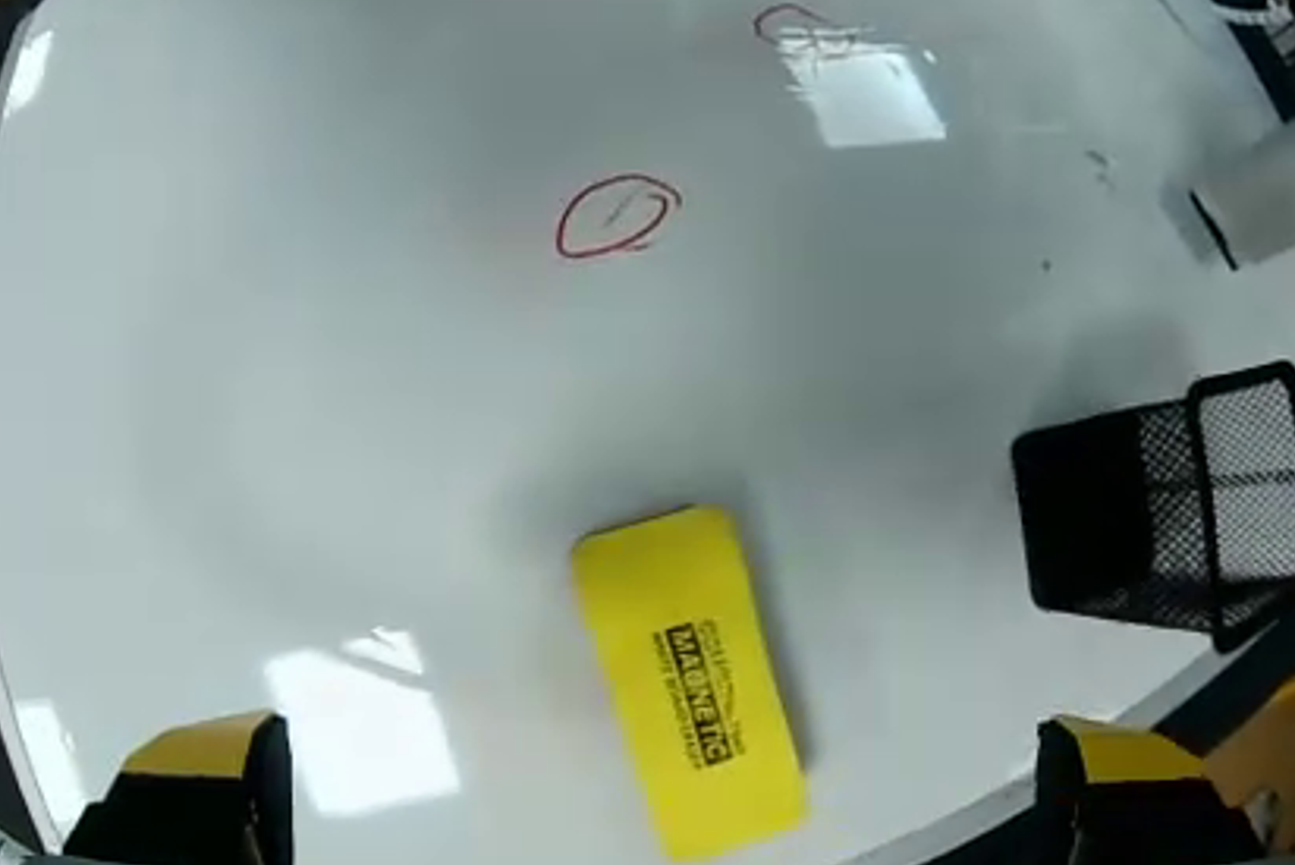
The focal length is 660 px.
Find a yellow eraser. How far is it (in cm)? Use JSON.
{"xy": [664, 586], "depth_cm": 19.0}
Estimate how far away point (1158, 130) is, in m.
0.271
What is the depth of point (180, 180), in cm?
21.0
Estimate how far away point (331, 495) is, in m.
0.205
